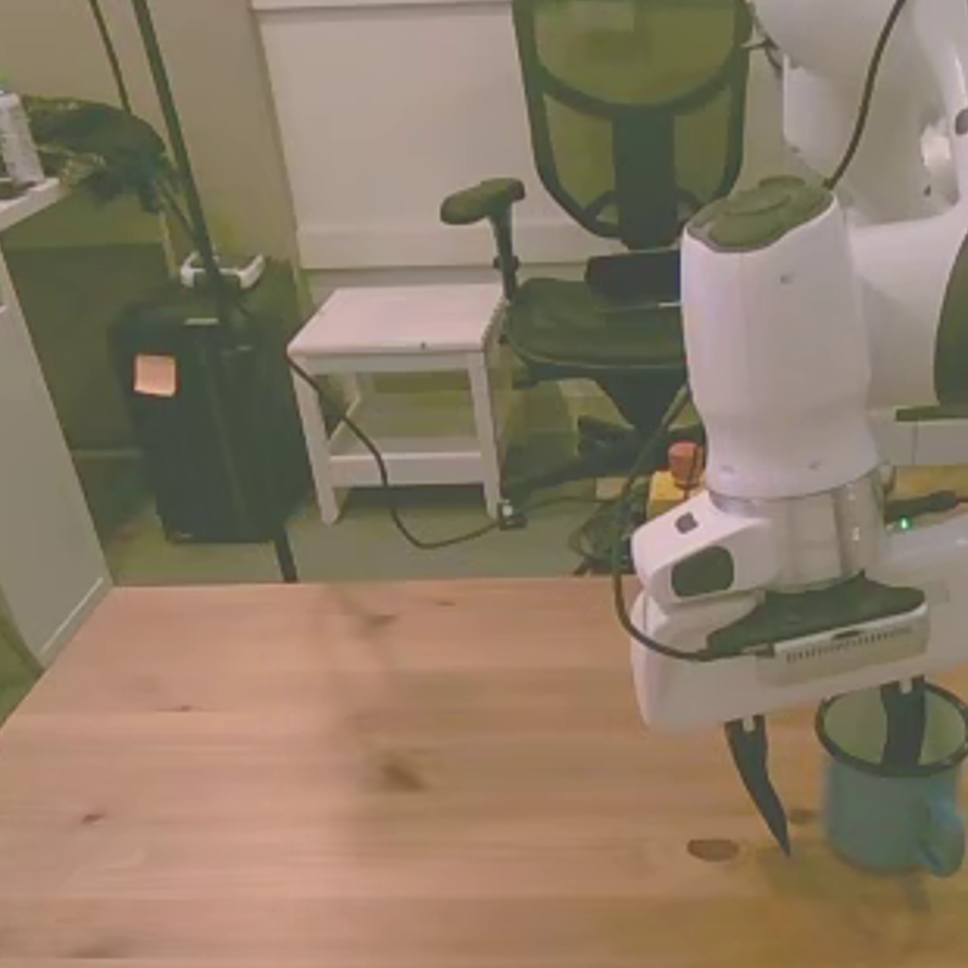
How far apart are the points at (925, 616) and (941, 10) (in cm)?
32.3
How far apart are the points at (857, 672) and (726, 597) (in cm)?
9.2
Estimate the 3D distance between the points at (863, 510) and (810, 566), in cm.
3.8
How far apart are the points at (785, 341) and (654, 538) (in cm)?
12.5
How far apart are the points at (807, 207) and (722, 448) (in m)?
0.115
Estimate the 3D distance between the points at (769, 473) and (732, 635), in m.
0.096
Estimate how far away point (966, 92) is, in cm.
64.2
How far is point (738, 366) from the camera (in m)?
0.562
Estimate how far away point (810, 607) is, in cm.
64.1
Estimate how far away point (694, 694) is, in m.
0.647
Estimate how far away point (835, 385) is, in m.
0.567
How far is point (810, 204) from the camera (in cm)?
55.0
